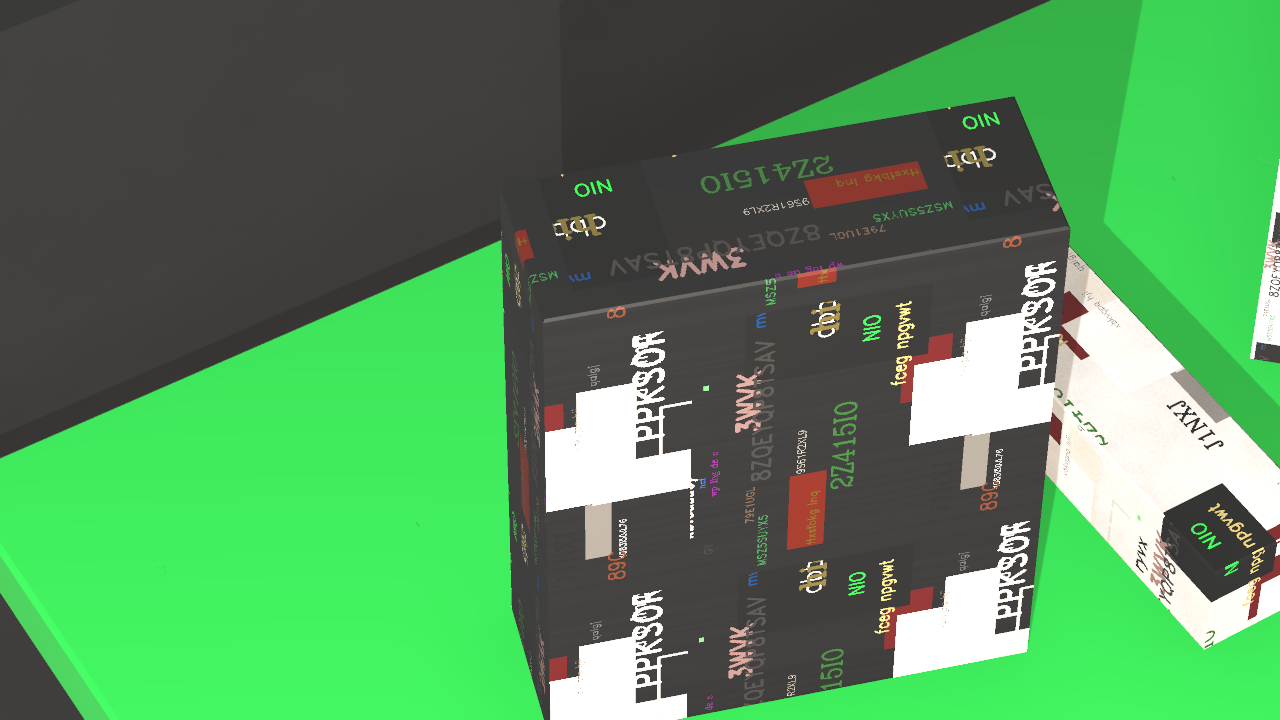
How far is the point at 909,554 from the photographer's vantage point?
1.481 meters

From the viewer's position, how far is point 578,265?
1373mm

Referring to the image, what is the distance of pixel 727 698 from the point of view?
4.966 ft

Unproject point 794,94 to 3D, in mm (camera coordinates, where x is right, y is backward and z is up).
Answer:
(58, -1748, 100)

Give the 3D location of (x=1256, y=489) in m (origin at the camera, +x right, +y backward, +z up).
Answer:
(0.203, -1.530, -0.043)

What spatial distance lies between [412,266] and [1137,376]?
0.933 feet

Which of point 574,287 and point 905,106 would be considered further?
point 905,106

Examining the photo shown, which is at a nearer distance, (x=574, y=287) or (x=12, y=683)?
(x=574, y=287)

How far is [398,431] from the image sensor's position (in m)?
1.599

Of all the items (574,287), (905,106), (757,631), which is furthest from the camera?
(905,106)

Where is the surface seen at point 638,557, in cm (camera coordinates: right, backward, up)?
(0.0, -144.9, -6.2)

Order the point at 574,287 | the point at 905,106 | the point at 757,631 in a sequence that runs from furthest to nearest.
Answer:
the point at 905,106
the point at 757,631
the point at 574,287

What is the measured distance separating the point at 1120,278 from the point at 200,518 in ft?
1.109

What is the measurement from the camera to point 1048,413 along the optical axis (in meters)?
1.445

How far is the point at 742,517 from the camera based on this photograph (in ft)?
4.747

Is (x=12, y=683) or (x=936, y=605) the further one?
(x=12, y=683)

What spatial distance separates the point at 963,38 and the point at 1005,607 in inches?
11.65

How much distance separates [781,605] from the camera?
1.484 m

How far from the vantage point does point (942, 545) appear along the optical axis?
1.482 m

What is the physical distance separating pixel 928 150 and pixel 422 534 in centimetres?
26.0

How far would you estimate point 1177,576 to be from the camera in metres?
1.531

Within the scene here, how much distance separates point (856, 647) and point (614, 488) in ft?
0.427

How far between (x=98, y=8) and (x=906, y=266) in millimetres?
303
